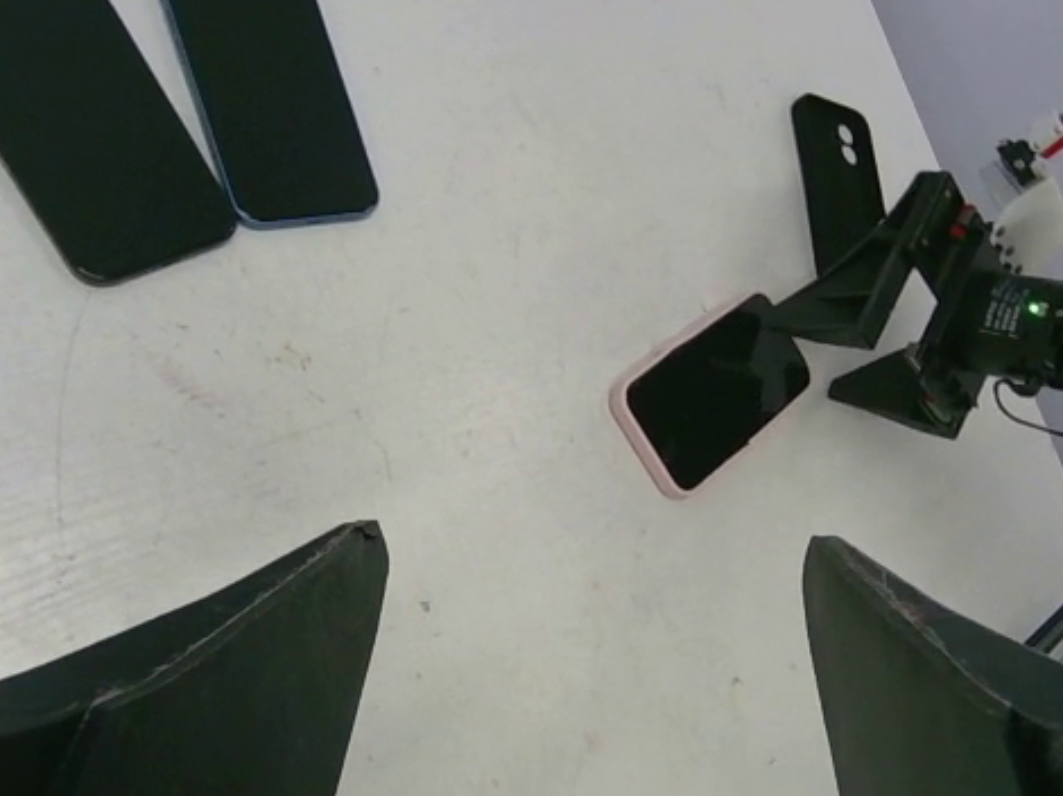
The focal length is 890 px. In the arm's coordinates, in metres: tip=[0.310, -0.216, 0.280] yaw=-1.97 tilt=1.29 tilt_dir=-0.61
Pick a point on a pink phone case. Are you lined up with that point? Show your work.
Pink phone case: at (702, 324)
Spot straight below the gripper: (232, 664)
Error right in the image ≈ 0.238 m
Error up in the image ≈ 0.218 m
Image right, in the arm's axes = (cos(yaw), sin(yaw)) = (cos(-1.97), sin(-1.97)) = (-0.389, -0.921)
Image up, in the arm's axes = (-sin(yaw), cos(yaw)) = (0.921, -0.389)
Move = error right × image right + error up × image up = 0.238 × (-0.389, -0.921) + 0.218 × (0.921, -0.389) = (0.108, -0.304) m
Goal = tip + move = (0.310, -0.216) + (0.108, -0.304) = (0.418, -0.520) m
Length of the move = √(0.108² + (-0.304)²) = 0.323 m
Lined up (within 0.02 m)? 0.323 ≥ 0.02, so no
